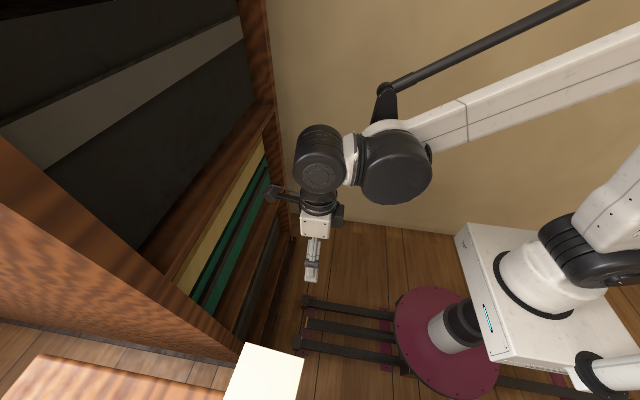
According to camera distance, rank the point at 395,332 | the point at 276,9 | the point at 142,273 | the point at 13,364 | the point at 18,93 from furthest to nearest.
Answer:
the point at 13,364, the point at 395,332, the point at 276,9, the point at 142,273, the point at 18,93

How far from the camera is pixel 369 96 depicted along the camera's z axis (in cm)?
109.8

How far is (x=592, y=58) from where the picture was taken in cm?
23.6

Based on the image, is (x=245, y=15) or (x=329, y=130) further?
(x=245, y=15)

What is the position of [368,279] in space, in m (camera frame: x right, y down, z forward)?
(0.327, 0.537, 1.516)

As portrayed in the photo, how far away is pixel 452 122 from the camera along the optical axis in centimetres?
29.2

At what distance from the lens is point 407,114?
1.134m

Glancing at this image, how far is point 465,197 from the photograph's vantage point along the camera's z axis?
1.474 metres

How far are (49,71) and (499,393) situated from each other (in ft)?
6.188

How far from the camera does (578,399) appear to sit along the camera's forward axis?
1098 mm

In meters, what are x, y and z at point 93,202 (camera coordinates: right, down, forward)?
(-0.341, 0.004, 0.338)

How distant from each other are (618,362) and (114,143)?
3.299ft

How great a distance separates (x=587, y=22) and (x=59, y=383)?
1949 mm

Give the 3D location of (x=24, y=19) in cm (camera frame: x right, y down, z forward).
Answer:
(-32.2, -19.7, 24.5)

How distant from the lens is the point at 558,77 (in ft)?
0.820

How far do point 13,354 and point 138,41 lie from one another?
1898mm

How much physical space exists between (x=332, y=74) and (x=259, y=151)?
1.648ft

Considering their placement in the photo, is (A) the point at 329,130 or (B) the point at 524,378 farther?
(B) the point at 524,378

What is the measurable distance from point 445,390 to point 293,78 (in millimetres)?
1540

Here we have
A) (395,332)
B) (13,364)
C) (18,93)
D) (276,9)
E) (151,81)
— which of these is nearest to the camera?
(18,93)

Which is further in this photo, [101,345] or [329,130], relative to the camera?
[101,345]

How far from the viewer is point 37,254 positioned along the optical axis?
29.4cm

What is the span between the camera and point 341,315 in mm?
1361
